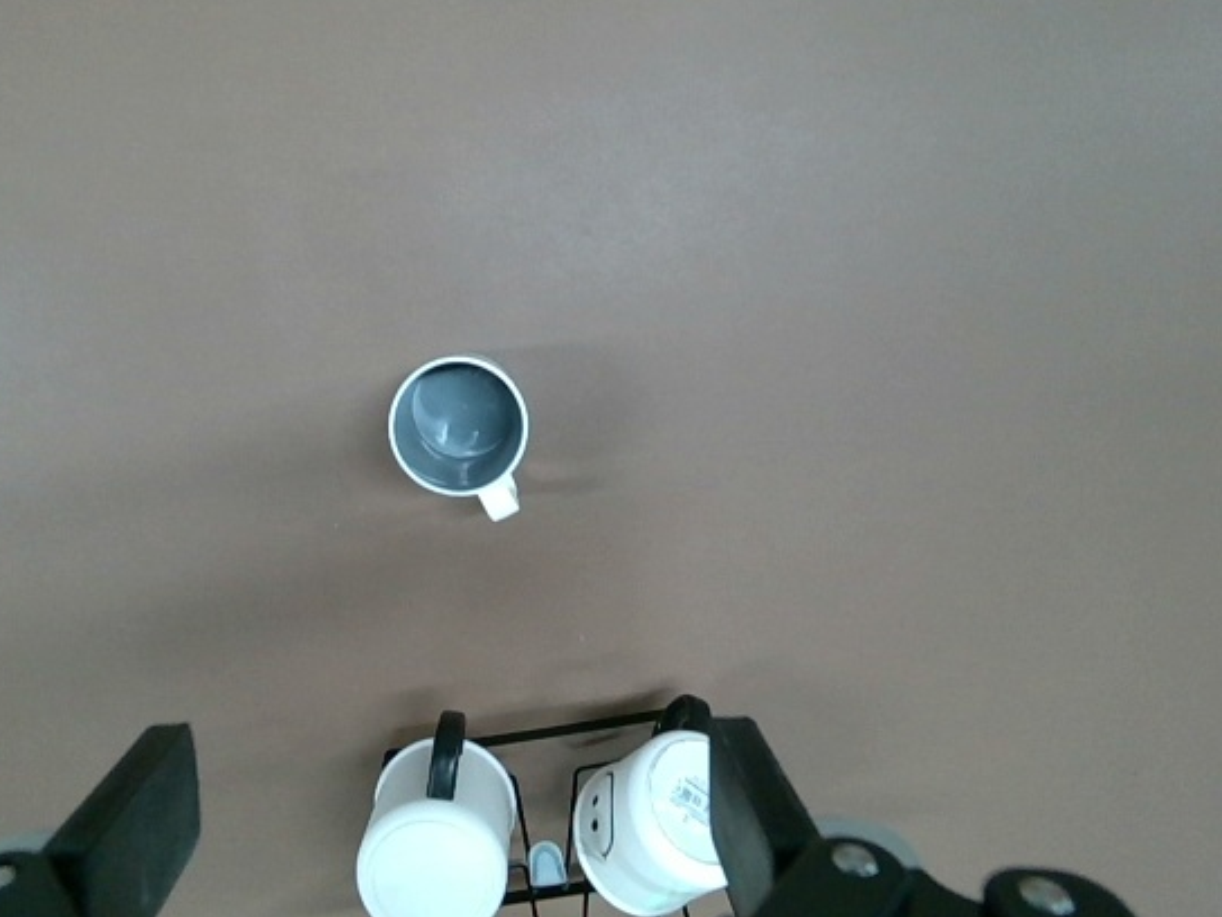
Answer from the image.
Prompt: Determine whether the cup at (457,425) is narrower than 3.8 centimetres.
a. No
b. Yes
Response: a

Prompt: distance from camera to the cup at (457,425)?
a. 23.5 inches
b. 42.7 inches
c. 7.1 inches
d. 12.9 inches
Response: a

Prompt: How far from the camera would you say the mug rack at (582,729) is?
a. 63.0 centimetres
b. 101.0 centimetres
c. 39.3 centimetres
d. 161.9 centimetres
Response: a

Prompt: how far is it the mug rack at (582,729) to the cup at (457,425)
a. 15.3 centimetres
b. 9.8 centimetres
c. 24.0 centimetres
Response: c

